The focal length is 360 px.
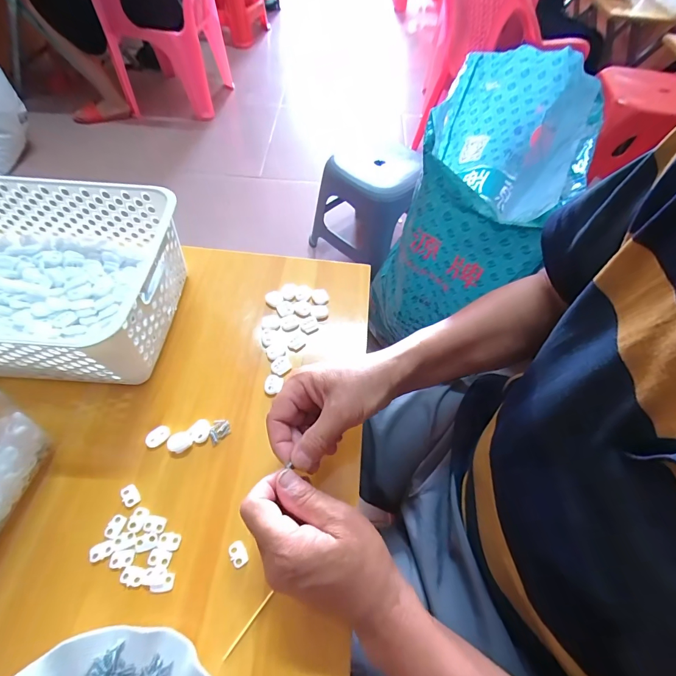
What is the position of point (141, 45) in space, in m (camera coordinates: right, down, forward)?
(-0.872, -1.296, 1.578)

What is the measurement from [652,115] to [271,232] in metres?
1.312

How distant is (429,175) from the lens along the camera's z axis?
455mm

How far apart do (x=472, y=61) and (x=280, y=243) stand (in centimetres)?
122.7

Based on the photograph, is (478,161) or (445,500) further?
(478,161)

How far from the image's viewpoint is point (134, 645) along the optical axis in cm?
26.3

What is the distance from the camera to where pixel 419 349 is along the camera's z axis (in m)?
0.328

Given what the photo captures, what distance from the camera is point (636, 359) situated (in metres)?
0.222

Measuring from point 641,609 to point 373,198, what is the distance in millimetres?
893

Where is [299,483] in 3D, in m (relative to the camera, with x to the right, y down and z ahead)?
(-0.030, 0.114, 0.278)

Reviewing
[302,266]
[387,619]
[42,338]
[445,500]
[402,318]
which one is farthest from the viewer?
[402,318]

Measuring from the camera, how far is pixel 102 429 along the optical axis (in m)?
0.365

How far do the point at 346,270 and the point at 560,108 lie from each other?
47.5 cm

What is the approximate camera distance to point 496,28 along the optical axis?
1031 millimetres

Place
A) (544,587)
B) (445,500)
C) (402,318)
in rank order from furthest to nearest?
(402,318) → (445,500) → (544,587)

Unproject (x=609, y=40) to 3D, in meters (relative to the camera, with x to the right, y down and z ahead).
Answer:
(1.275, -1.398, 1.671)

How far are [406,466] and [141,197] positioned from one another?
0.460 metres

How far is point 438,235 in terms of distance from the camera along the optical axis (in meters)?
0.511

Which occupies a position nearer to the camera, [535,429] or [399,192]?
[535,429]

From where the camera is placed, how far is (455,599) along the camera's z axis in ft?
1.172

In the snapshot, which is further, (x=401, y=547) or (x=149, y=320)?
(x=401, y=547)

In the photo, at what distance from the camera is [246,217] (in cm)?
150.8

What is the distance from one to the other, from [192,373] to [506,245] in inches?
16.54
